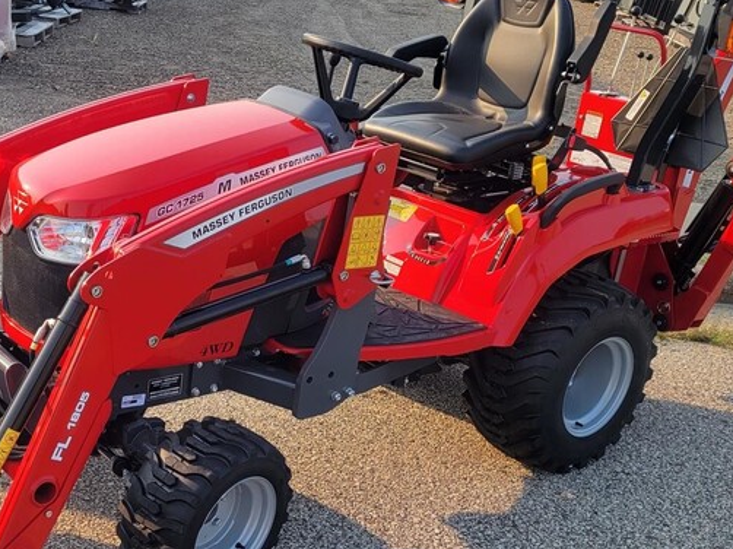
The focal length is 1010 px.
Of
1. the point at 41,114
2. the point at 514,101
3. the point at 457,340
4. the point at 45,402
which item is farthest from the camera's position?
the point at 41,114

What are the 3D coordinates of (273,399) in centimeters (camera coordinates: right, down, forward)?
(-27, 36, 290)

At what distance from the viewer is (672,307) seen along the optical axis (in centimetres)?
454

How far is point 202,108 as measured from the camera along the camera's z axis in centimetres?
312

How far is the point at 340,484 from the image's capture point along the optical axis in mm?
3479

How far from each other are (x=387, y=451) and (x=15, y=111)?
5488mm

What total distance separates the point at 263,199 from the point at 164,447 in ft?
2.28

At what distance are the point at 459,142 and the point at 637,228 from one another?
2.75ft

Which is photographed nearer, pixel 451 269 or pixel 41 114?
pixel 451 269

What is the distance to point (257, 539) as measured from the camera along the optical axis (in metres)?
2.84

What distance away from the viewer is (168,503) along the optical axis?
8.17 feet

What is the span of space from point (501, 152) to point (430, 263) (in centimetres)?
46

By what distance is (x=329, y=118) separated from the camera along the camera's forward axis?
3104 millimetres

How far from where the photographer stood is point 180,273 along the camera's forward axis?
8.06 feet

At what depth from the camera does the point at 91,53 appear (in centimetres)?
1127

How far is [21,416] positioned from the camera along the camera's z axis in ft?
7.54

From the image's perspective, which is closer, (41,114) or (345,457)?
(345,457)

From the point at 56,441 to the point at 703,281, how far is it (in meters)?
3.07

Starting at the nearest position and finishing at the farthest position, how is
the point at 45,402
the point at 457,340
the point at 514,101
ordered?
the point at 45,402
the point at 457,340
the point at 514,101

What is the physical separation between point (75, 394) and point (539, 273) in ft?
5.73

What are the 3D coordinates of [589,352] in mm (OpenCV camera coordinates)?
(772, 275, 3691)

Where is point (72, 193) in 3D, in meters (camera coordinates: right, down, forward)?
(-0.77, -0.21, 2.56)
